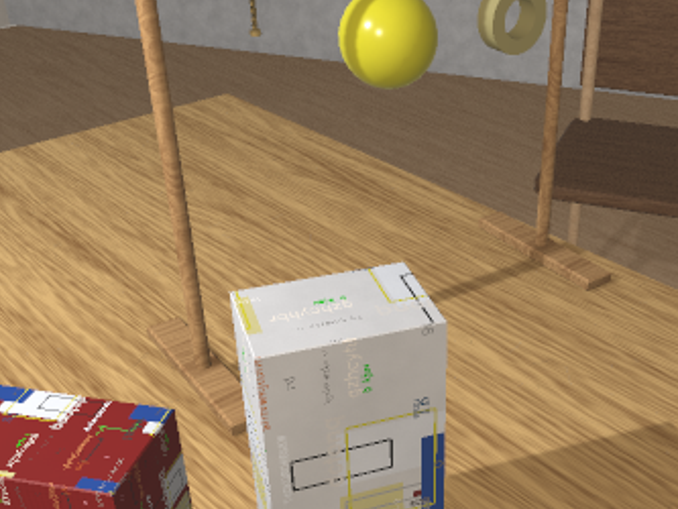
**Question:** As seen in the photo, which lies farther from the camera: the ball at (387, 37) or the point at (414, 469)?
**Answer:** ball at (387, 37)

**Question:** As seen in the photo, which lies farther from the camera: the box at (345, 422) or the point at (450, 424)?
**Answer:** point at (450, 424)

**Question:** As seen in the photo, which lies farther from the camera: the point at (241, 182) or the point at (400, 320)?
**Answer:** point at (241, 182)

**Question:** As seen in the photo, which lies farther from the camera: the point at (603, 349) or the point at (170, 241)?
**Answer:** point at (170, 241)

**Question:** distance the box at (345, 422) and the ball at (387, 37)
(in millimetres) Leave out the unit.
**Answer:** 305

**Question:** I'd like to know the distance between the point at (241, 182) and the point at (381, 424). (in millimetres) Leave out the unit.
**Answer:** 616

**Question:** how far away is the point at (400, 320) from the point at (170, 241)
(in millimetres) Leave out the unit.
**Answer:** 514

